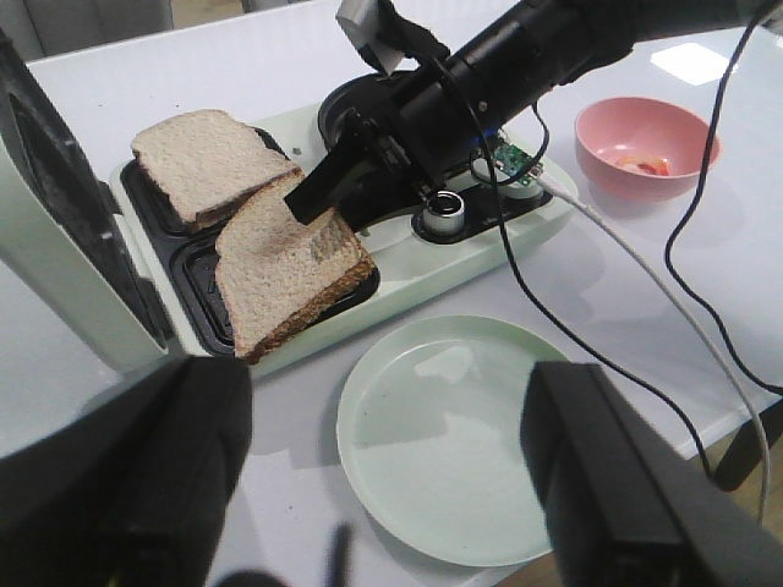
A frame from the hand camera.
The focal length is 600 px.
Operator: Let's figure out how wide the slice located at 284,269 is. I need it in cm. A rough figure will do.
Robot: Just about 10 centimeters.
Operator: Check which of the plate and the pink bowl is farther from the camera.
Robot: The pink bowl is farther.
